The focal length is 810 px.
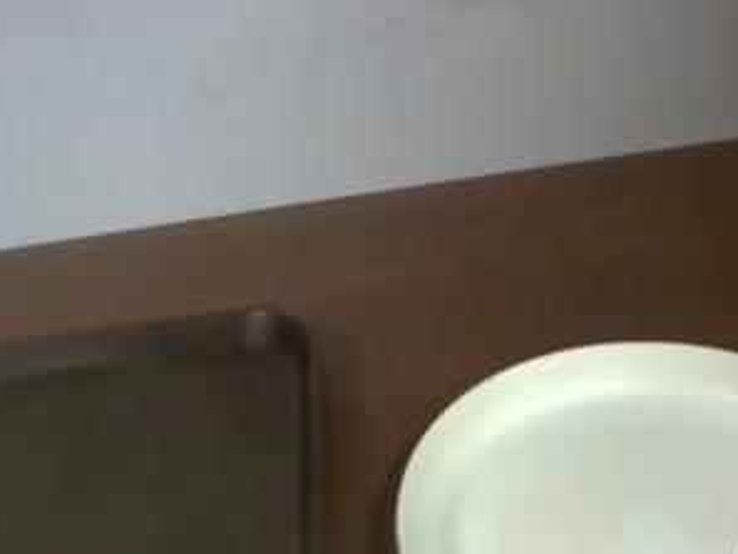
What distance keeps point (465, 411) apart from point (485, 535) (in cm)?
5.7

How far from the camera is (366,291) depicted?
49.8cm

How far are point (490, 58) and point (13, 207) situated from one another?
38.1 cm

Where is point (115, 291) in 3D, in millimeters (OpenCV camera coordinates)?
(-172, 10, 540)

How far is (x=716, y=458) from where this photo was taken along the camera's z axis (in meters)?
0.329

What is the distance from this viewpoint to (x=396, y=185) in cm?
63.6

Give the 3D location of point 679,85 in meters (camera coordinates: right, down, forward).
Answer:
(0.233, -0.144, 0.616)

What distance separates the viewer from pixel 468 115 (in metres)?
0.614

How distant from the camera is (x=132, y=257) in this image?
58.5 centimetres

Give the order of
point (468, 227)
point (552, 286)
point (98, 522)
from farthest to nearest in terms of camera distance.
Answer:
point (468, 227)
point (552, 286)
point (98, 522)

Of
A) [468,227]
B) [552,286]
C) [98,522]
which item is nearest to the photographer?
[98,522]

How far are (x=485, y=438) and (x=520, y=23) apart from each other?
0.349 m

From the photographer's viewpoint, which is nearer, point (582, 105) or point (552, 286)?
point (552, 286)

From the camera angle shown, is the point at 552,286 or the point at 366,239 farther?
the point at 366,239

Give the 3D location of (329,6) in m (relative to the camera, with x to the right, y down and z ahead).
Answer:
(-0.028, -0.190, 0.567)

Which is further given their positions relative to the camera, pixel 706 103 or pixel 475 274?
pixel 706 103

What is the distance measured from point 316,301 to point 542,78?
9.99 inches

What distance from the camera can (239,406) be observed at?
0.411 meters

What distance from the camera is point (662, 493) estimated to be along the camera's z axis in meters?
0.318

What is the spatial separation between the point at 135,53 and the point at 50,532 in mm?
354

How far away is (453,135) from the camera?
2.033 ft

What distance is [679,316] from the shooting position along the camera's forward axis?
1.426 ft

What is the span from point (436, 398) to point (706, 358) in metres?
0.124
